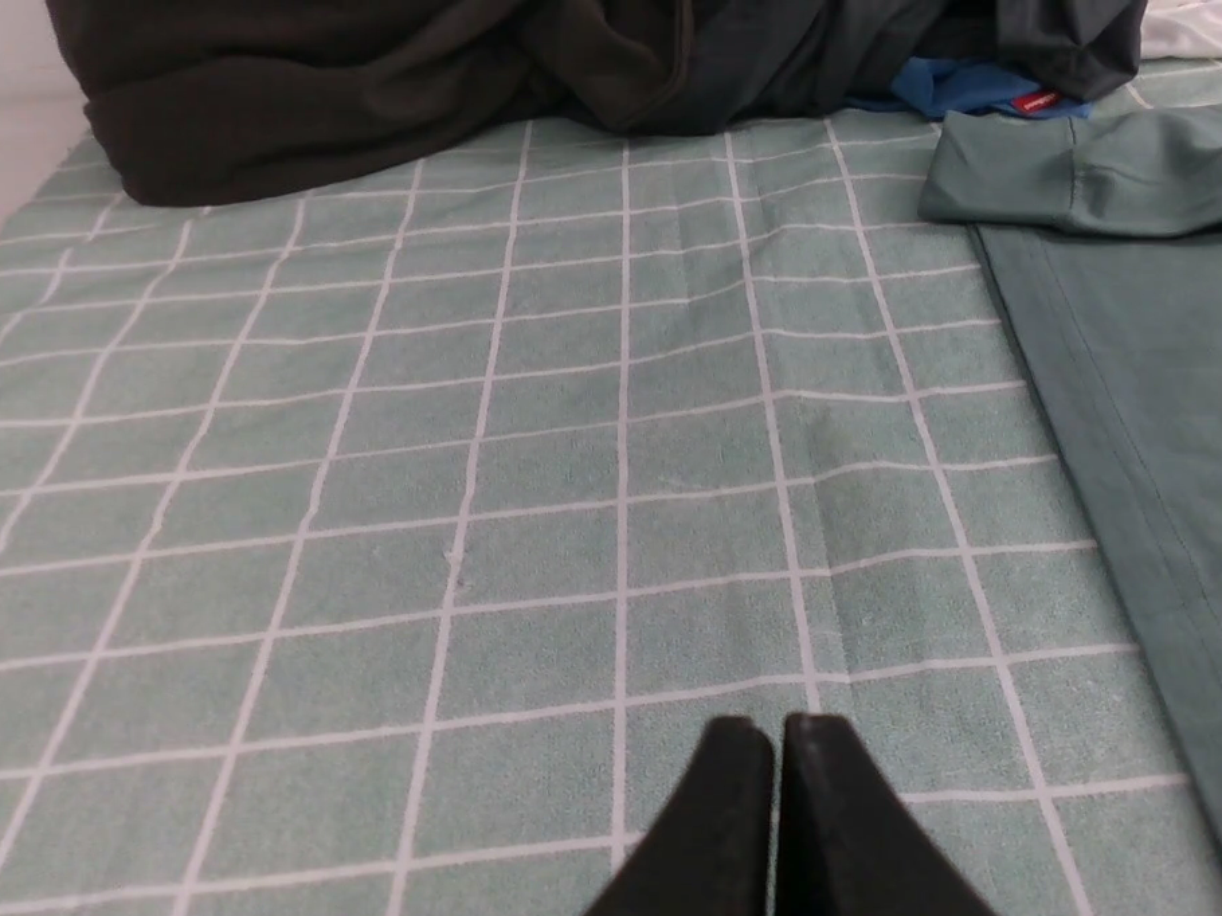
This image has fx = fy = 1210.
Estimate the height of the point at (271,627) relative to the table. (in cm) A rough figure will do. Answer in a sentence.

The point at (271,627) is 0 cm above the table.

